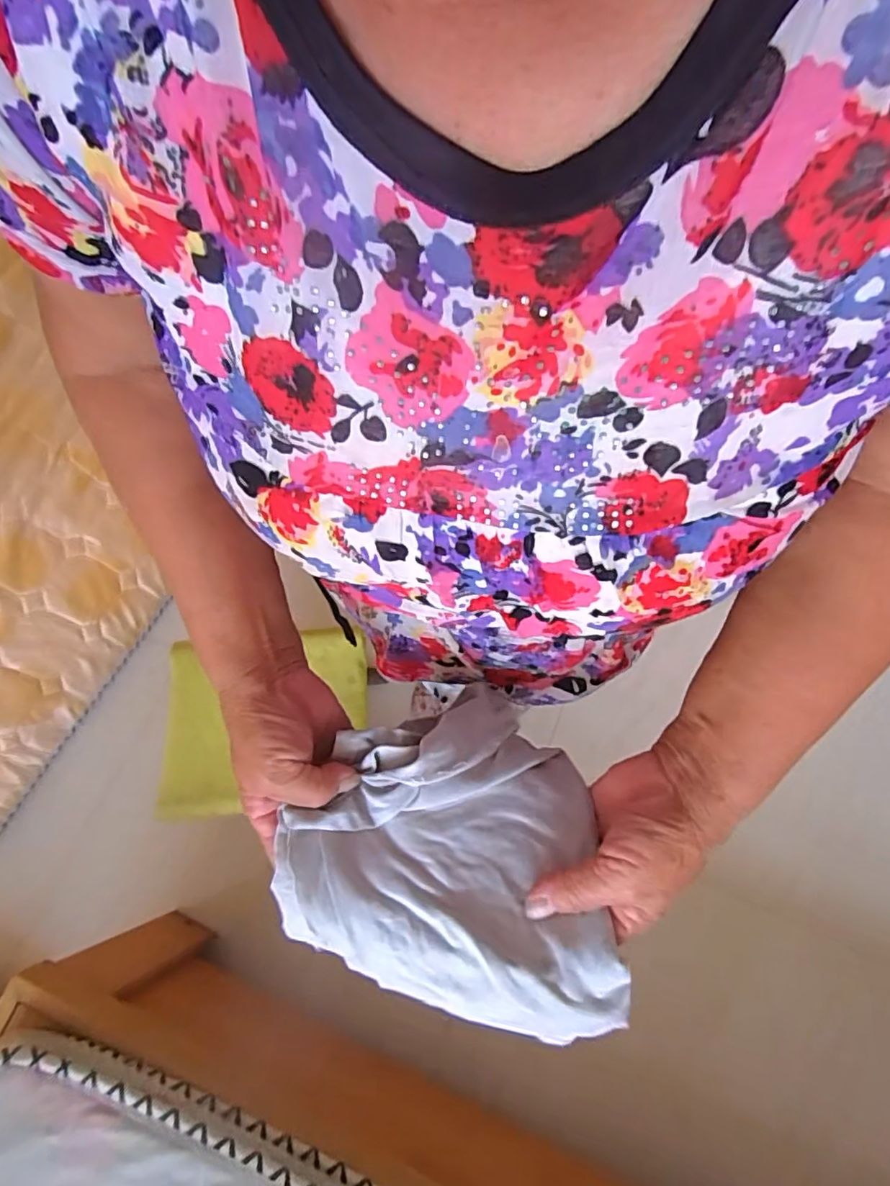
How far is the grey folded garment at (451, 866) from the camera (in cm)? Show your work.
Opposite edges: (280, 919), (611, 919)
True span ≈ 18.3 cm
Span in pixels = 611 − 280 = 331 px
Focal length ≈ 570 px
Depth = focal length × true span ÷ span in pixels = 570 × 18.3 ÷ 331 = 31.5 cm
